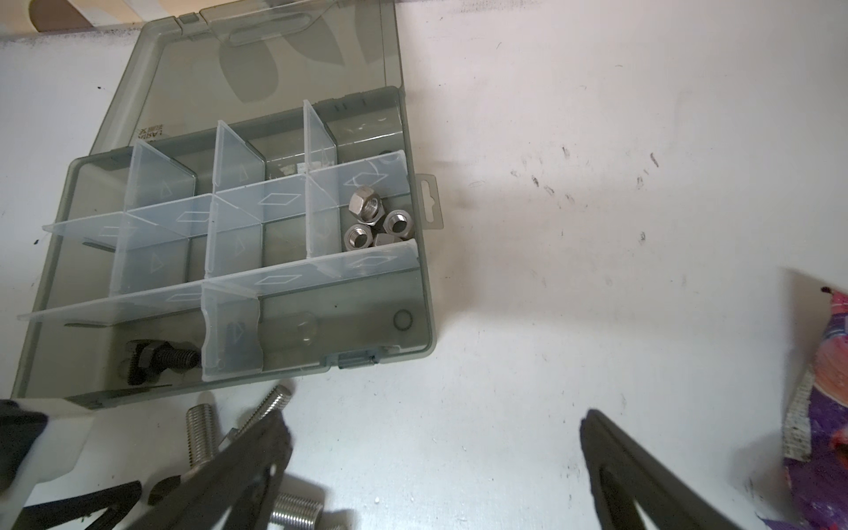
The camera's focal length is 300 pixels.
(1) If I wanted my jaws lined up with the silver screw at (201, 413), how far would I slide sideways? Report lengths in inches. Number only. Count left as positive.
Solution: +6.9
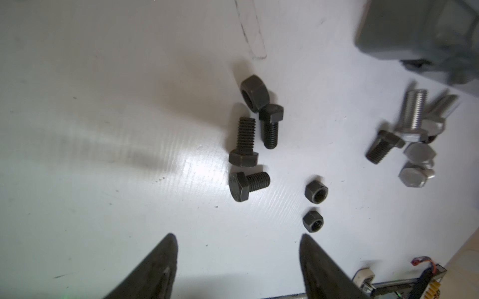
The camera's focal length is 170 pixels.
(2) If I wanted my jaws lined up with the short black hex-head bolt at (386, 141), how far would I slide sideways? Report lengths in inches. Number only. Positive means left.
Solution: -6.1
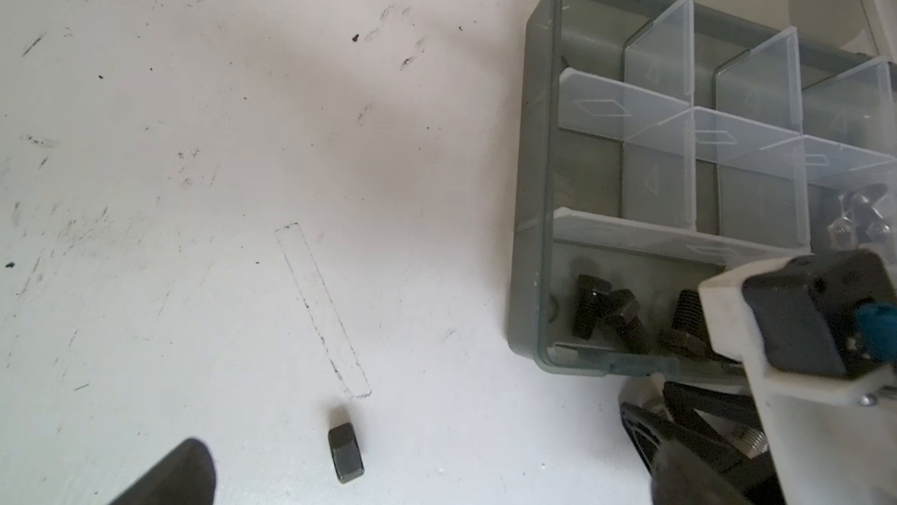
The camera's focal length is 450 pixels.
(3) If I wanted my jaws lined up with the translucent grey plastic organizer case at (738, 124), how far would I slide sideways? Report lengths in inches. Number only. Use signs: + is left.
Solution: -6.5
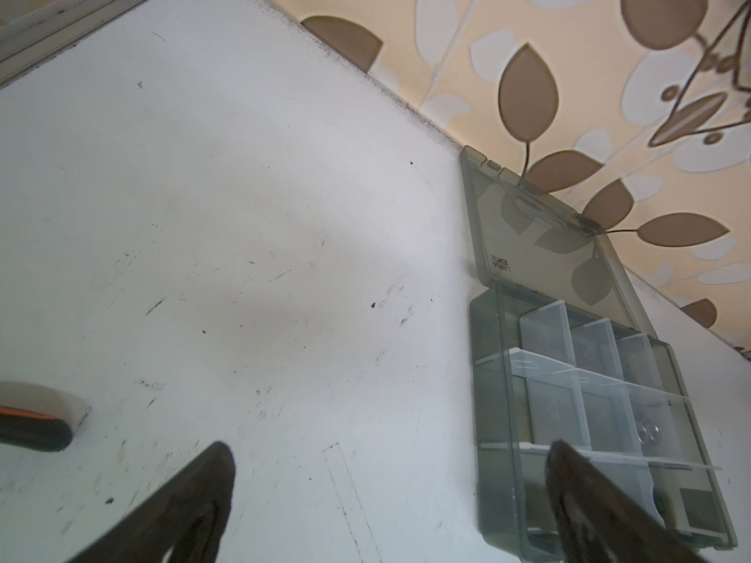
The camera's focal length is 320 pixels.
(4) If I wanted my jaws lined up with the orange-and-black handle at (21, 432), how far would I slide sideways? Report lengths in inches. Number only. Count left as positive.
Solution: +6.6
